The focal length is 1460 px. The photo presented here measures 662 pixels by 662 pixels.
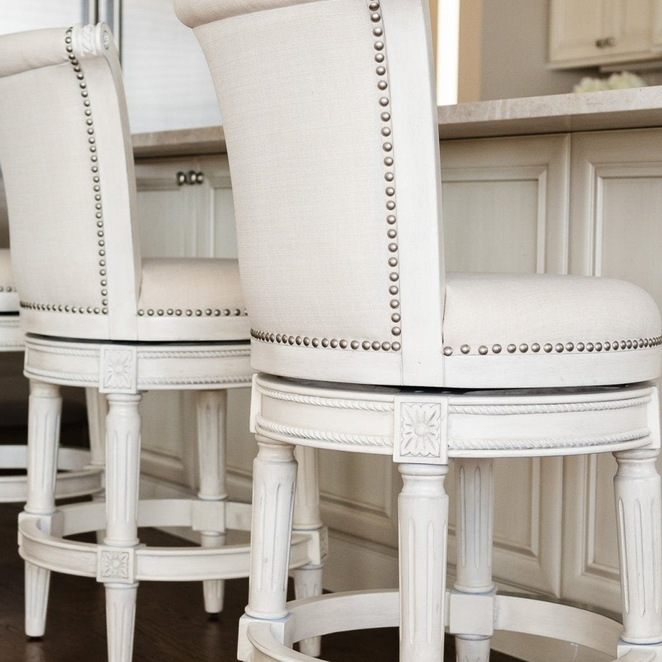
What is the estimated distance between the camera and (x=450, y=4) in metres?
7.36

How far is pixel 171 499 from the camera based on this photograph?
275cm

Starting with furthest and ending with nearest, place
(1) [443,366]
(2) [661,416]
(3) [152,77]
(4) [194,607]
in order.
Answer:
(3) [152,77] → (4) [194,607] → (2) [661,416] → (1) [443,366]

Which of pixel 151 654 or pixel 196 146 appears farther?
pixel 196 146

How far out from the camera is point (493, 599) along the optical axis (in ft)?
6.24

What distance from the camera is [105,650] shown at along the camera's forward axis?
2.36m

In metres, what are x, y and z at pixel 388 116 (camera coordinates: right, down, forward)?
(0.06, -0.22, 1.48)

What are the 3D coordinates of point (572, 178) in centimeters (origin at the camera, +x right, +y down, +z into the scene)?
(36, -23, 217)

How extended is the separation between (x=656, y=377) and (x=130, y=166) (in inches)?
34.9

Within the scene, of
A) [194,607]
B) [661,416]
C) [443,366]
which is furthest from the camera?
[194,607]

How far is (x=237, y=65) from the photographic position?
5.19 feet

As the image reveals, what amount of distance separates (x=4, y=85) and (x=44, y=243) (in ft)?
0.82

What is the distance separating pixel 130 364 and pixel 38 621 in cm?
52

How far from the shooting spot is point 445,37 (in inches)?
271

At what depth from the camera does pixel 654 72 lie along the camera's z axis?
16.8 ft

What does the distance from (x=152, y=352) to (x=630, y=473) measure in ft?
2.67

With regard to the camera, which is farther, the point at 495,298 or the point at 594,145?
the point at 594,145

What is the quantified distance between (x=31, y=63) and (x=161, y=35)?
242 cm

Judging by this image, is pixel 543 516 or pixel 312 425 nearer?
pixel 312 425

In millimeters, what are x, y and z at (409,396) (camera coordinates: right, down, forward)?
(82, 68, 1528)

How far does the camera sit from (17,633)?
8.00ft

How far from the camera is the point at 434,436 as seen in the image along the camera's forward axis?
152 centimetres

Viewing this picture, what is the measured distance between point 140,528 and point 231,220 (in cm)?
77
